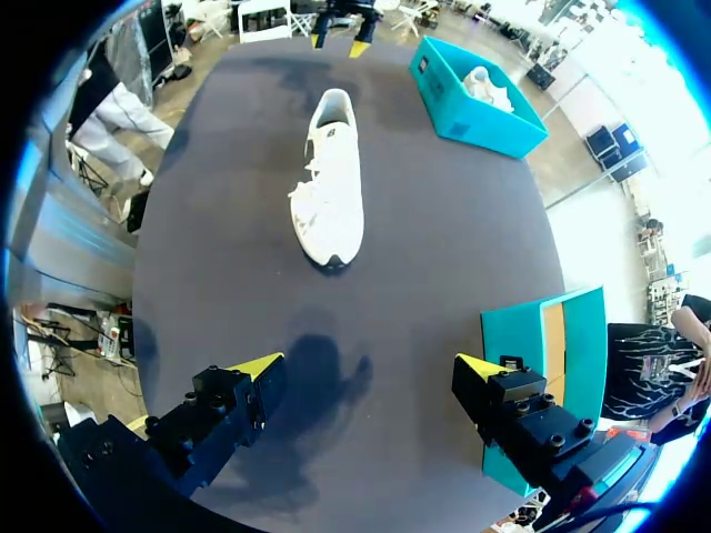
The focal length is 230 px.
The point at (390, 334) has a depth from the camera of 35 centimeters.
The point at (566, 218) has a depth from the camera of 116 centimeters.
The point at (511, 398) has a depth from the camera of 7 centimeters.
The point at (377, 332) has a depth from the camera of 35 centimeters.
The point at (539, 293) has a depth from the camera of 44 centimeters.
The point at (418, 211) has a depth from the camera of 41 centimeters.
